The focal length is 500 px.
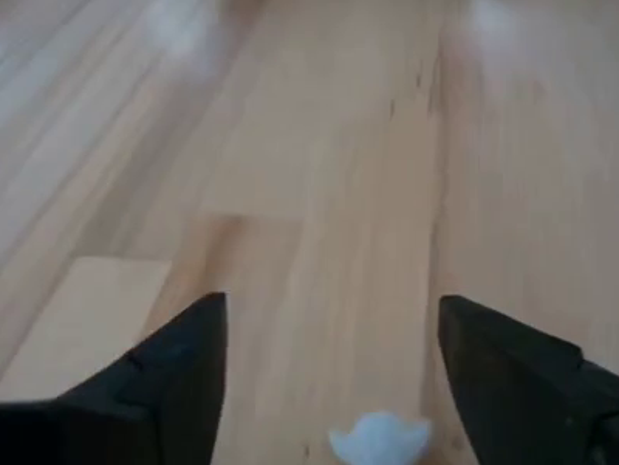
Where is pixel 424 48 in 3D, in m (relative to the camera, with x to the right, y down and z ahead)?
(0.060, -0.095, 0.261)

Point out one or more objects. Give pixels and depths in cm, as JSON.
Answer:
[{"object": "small white figurine", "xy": [383, 454], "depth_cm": 12.9}]

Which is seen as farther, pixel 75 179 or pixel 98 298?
pixel 75 179

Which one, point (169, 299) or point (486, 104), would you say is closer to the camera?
point (169, 299)

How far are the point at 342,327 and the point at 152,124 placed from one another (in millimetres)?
151

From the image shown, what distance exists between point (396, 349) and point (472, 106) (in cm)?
12.6

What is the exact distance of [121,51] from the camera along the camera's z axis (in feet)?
1.002

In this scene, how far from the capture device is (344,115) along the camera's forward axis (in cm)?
23.2

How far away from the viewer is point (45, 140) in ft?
0.829

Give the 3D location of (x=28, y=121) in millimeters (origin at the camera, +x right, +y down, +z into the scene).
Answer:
(-151, -59, 266)

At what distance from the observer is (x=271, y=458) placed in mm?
135

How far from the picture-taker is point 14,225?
0.697 feet

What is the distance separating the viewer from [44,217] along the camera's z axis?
0.698ft

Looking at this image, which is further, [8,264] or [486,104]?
[486,104]

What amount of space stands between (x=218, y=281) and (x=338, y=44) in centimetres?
16.3

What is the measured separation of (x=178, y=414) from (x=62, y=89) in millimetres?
270

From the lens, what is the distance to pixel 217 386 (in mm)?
93

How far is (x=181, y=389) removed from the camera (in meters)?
0.071
